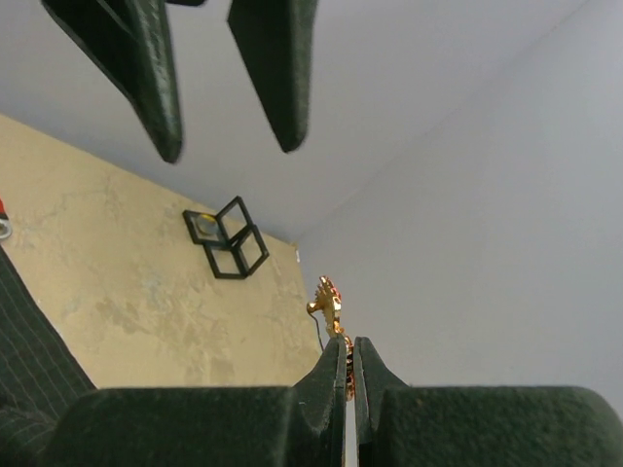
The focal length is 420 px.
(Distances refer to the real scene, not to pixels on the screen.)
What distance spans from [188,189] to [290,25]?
0.725m

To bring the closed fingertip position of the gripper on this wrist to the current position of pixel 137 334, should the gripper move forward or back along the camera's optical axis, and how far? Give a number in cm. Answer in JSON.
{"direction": "forward", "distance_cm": 42.5}

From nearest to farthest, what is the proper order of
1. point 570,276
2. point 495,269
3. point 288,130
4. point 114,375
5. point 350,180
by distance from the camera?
point 288,130
point 114,375
point 570,276
point 495,269
point 350,180

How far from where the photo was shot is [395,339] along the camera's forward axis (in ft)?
2.399

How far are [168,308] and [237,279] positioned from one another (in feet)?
0.537

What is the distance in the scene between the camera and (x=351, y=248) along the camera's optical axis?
0.889m

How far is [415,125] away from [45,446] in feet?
2.856

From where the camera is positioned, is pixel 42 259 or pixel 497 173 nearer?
pixel 42 259

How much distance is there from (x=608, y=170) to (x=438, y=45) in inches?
13.80

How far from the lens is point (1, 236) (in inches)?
20.44

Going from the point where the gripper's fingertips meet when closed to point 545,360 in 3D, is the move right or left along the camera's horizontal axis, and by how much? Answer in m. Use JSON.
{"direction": "right", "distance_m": 0.310}

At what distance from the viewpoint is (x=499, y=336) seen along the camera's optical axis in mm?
604

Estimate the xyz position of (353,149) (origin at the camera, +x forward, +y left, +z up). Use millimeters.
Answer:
(851, -87, 170)

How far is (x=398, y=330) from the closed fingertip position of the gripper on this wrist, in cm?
62.0

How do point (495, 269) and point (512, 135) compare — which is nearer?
point (495, 269)

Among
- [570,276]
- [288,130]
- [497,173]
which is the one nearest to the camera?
[288,130]

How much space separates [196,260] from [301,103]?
0.615 m

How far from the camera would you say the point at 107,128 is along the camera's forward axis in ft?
2.344

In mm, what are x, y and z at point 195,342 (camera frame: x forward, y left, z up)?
(624, 165, -157)

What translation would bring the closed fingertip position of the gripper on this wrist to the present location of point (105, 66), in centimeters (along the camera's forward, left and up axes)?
(0.3, 8.1, 9.3)

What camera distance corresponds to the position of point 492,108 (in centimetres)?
76.3

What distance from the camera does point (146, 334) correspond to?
57.9 centimetres

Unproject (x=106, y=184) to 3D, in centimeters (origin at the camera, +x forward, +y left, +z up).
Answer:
(69.9, 31.9, 7.7)

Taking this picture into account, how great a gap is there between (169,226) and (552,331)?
622mm

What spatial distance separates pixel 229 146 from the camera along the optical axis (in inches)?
30.92

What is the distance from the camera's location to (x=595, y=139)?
60.4cm

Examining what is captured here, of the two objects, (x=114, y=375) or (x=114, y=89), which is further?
(x=114, y=89)
